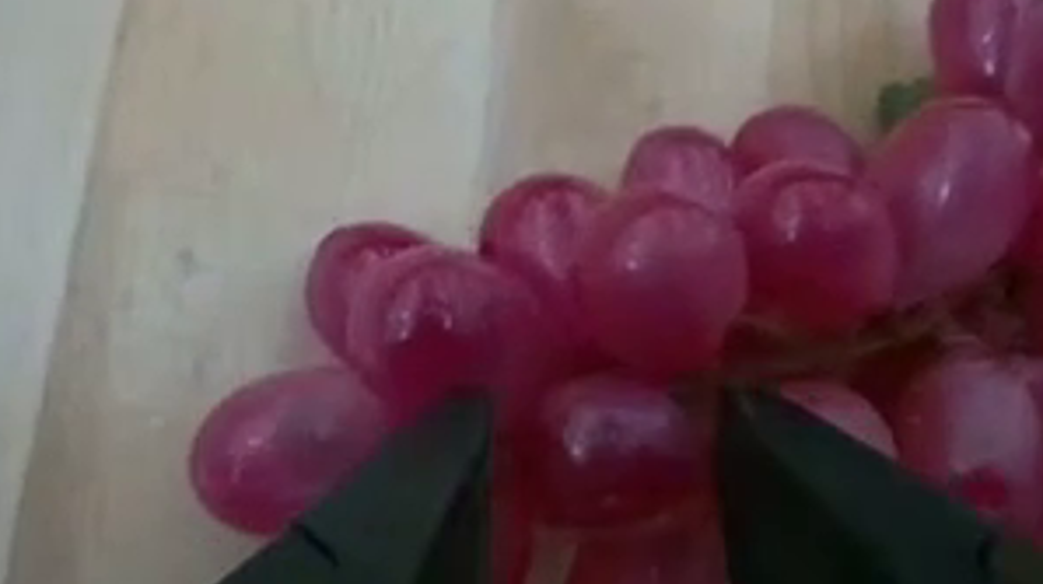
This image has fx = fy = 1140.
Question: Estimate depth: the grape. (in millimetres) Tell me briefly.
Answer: 105 millimetres from the camera.

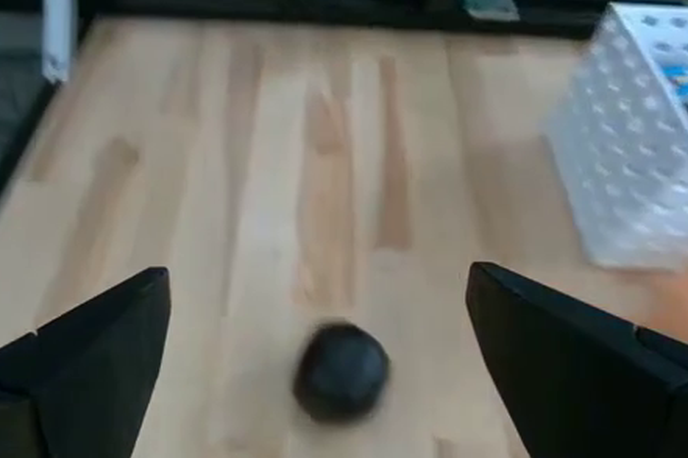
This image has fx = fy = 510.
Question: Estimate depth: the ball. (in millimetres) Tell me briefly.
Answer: 272 millimetres from the camera.

